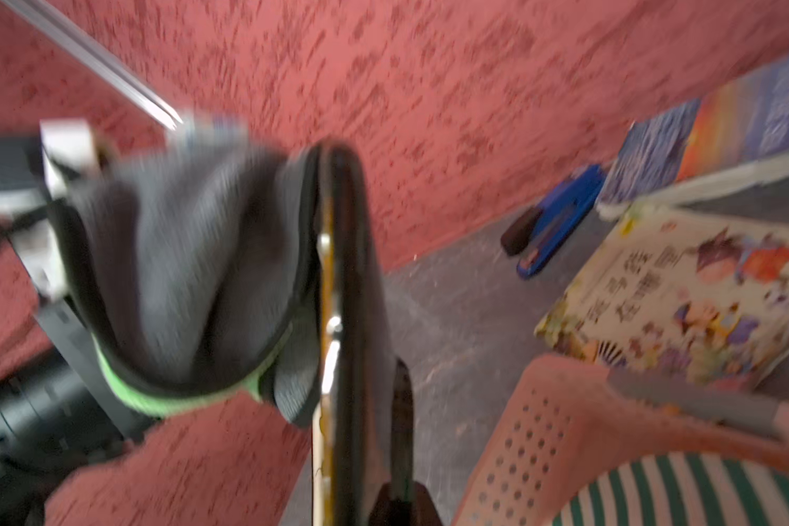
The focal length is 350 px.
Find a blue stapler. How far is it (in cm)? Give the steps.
Pixel: (549, 221)
Opposite edges: (540, 202), (570, 232)
Size in pixels = √((570 − 540)² + (232 − 202)²) = 42 px
Real size ≈ 5.7 cm
Distance = focal length × real size / size in pixels = 350 × 5.7 / 42 = 47.5 cm
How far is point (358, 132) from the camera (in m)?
0.621
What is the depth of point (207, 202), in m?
0.127
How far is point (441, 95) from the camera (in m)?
0.514
